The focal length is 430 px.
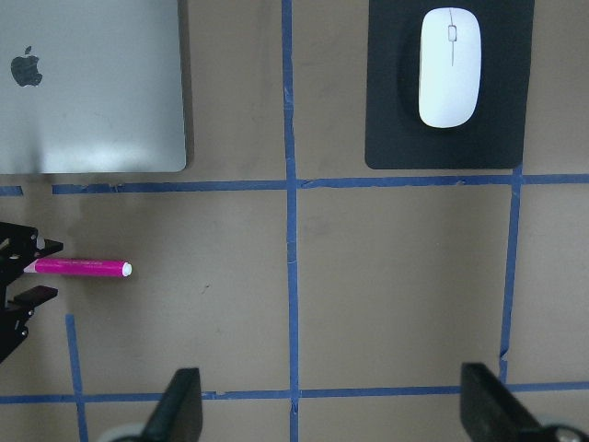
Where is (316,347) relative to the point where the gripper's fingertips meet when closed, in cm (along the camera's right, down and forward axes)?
(1.0, 8.5, 32.1)

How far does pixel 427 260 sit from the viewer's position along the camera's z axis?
46.6 centimetres

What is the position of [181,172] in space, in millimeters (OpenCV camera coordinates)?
(-119, -50, 445)

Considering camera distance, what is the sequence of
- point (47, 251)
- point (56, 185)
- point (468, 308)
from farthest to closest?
1. point (468, 308)
2. point (56, 185)
3. point (47, 251)

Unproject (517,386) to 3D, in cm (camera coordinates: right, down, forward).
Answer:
(25.6, 19.1, 49.3)

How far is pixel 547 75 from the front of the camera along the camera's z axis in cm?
43.4

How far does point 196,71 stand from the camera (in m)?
0.428

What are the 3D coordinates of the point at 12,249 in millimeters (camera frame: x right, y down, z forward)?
(-246, 24, 369)

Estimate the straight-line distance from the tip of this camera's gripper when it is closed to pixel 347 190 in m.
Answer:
0.308

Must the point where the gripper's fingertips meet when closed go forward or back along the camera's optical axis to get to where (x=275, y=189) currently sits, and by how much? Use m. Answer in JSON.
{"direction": "forward", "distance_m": 0.290}

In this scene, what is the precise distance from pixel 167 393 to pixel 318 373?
0.384 meters

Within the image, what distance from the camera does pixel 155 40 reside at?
1.370ft

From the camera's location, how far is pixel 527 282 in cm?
47.1

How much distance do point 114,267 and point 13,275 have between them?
10.3 centimetres

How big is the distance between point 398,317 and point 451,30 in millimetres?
298

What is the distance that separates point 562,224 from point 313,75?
0.310 m

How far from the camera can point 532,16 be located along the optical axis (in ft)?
1.391

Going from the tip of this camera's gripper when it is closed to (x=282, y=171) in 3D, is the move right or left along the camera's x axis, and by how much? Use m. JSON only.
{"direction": "left", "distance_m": 0.026}

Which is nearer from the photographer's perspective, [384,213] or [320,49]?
[320,49]

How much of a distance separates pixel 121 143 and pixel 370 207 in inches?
10.40

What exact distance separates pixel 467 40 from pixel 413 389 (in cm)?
37.6

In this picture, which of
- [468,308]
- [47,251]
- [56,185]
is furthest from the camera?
[468,308]

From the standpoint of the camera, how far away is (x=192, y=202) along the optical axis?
1.480ft

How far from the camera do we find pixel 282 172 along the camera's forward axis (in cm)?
44.7

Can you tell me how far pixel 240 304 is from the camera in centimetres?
47.1

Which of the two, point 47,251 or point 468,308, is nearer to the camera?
point 47,251
